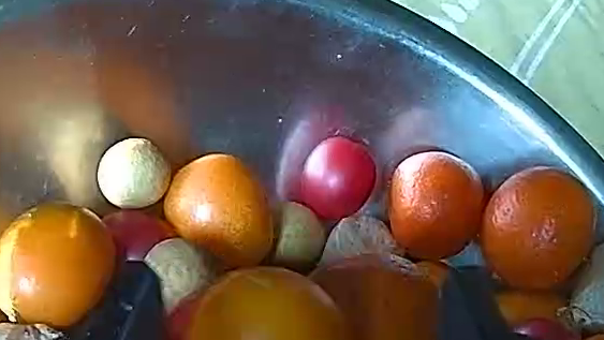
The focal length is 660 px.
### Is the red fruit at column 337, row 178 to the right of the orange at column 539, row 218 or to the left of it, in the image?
Left

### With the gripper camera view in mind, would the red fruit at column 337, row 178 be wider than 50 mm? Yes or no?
No

